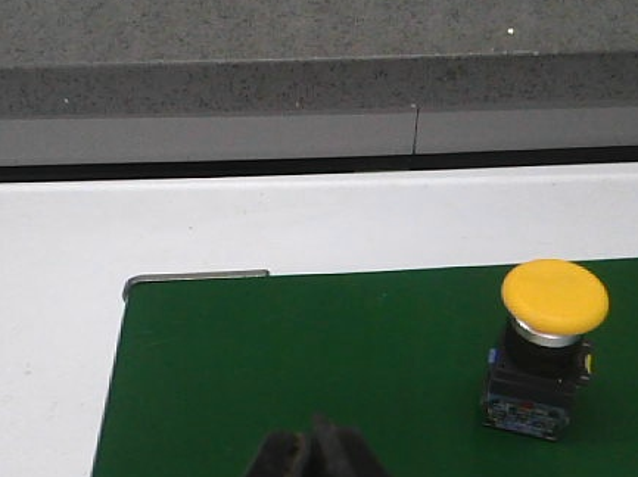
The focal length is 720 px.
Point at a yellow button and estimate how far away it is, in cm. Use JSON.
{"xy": [556, 296], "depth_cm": 27.1}
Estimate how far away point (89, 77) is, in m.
0.513
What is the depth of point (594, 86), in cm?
51.5
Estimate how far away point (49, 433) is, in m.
0.409
